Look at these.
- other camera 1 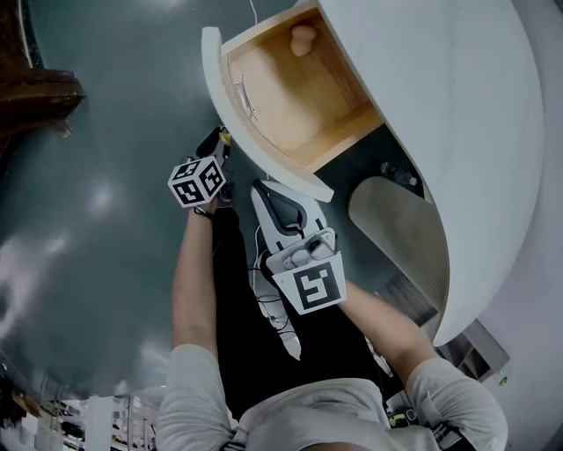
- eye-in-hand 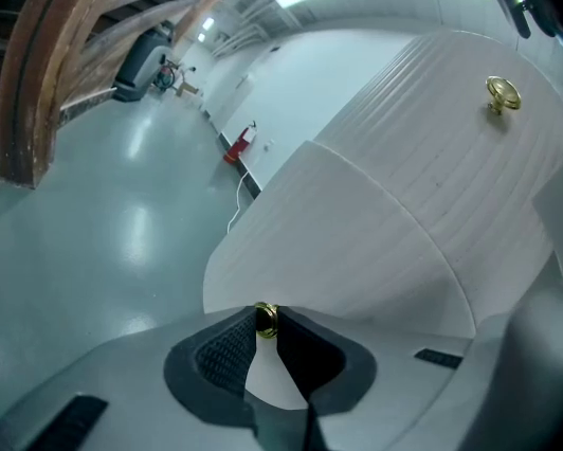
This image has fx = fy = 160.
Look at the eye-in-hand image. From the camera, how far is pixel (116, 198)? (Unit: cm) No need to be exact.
40

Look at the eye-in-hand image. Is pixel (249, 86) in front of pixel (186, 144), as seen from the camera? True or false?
False

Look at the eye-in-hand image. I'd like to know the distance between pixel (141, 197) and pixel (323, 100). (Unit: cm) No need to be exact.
143

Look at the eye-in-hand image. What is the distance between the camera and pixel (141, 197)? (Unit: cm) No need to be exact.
49

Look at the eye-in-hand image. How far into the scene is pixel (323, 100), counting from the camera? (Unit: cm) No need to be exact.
112

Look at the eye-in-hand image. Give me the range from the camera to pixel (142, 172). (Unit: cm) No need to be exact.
57

